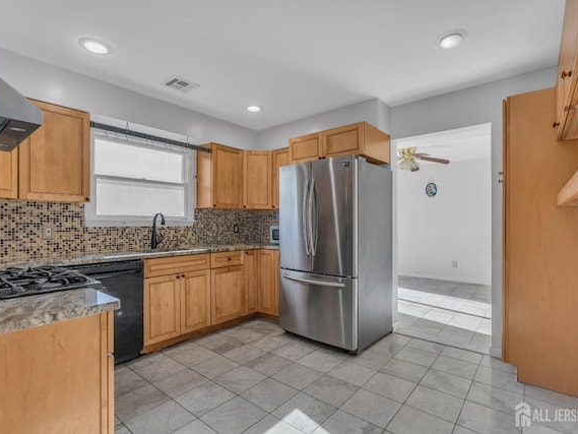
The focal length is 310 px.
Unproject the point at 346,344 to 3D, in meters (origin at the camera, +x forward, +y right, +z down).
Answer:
(2.84, 0.54, 1.18)

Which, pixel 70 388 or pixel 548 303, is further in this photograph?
pixel 548 303

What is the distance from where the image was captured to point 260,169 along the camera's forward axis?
4.19 meters

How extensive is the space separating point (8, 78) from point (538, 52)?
427cm

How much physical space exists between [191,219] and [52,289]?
2411 millimetres

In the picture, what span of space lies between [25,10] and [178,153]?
6.17ft

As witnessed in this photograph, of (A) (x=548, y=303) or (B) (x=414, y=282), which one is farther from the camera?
(B) (x=414, y=282)

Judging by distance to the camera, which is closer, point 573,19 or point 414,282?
point 573,19

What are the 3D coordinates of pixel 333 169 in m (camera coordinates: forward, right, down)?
(2.95, 0.44, -0.46)

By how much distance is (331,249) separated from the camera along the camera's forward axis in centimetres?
295

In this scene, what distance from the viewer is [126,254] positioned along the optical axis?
2.88 meters

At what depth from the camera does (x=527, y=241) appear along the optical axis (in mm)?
2218

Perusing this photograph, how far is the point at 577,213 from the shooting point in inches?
80.0

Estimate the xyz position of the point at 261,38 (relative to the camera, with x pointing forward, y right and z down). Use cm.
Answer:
(232, -20, -135)

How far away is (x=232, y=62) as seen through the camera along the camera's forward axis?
270cm

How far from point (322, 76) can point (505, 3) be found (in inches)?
58.0

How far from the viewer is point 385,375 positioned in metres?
2.46

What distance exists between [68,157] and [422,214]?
6185 millimetres

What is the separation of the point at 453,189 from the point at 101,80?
6.07m

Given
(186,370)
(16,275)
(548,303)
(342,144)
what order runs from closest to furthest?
(16,275), (548,303), (186,370), (342,144)

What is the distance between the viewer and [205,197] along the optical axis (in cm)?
382

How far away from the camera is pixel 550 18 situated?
6.62 feet

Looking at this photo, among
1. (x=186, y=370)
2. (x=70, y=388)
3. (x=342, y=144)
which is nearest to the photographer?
(x=70, y=388)
